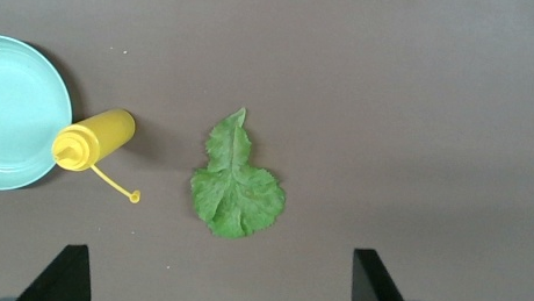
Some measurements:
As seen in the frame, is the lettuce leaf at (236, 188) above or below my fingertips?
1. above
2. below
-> 1.
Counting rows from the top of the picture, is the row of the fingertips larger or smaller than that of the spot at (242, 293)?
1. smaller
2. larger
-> 1.
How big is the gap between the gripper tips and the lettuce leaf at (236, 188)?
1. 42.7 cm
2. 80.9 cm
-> 1.
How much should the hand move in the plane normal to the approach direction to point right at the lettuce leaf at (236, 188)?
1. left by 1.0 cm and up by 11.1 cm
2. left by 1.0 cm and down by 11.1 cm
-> 2.
